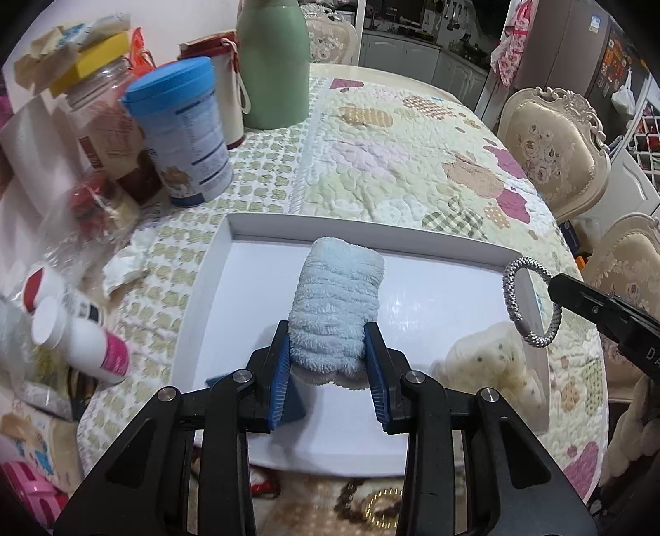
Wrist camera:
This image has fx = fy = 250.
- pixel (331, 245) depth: 131 millimeters
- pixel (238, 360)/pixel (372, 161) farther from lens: pixel (372, 161)
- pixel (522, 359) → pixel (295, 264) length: 238 millimeters
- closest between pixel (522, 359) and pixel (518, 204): pixel (522, 359)
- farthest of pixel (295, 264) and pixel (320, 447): pixel (295, 264)
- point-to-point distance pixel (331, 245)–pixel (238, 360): 138 millimeters
